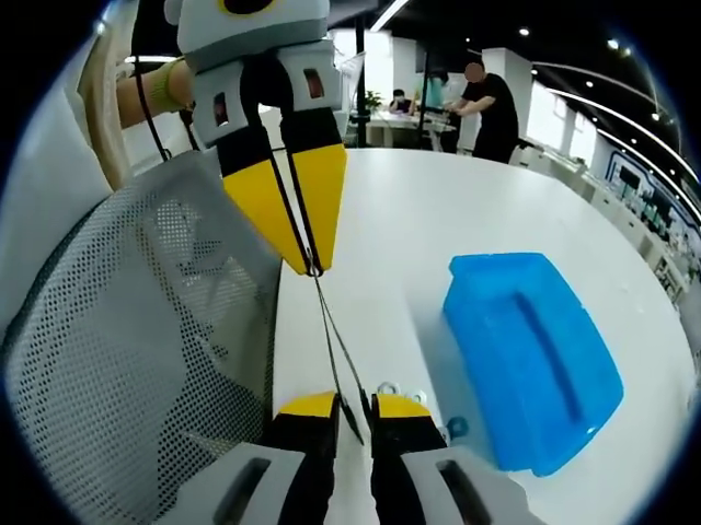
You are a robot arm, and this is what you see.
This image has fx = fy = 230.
> Which has the lower depth value, the tweezers located at <329, 334> or point <395, 427>? Tell me briefly.
Point <395, 427>, it seems.
> What's the distance from my viewpoint to the white table located at <421, 235>? Give it in meters. Roughly is fine. Tell me briefly.
Approximately 0.28 metres.
> At what distance from the camera does point <207, 198> appear? Give it in meters. Roughly is fine. Tell me briefly.
I'd say 0.17 metres.
> What's the z-distance of the washers located at <388, 387> from the camera? Give it in meters. Roughly is fine. Tell me briefly.
0.15 metres or so.
> From the camera, how far is point <414, 408>? Give it in meters. Roughly is fine. Tell me briefly.
It's roughly 0.08 metres from the lens.
> Please compute the straight-line distance between point <414, 408> and point <320, 282>. Give it in meters. Roughly is fine. Tell me briefly.
Somewhere around 0.16 metres.
